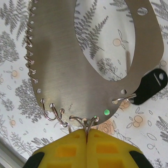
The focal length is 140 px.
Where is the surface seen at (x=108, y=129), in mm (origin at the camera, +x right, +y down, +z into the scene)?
(29, 53, 160)

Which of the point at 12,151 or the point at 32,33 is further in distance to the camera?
the point at 12,151

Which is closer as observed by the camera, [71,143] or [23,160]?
[71,143]

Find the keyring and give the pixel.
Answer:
(87, 69)

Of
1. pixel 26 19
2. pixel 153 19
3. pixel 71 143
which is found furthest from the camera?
pixel 26 19

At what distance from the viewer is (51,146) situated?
0.068 m

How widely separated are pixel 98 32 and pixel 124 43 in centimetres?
3.1

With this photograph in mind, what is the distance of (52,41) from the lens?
12.3 cm

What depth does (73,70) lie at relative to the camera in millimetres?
116

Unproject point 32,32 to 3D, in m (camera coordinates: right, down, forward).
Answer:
(-0.048, -0.048, 0.126)

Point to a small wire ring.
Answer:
(91, 122)

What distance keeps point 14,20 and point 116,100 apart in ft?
0.573

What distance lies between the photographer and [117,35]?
0.487 feet

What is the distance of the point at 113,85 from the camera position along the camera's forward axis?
107 millimetres

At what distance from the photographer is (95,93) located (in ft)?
0.361

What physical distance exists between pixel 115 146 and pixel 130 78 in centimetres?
5.5

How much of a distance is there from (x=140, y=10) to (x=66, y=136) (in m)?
0.116

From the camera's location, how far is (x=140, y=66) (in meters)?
0.105

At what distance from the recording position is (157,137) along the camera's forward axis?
145 millimetres
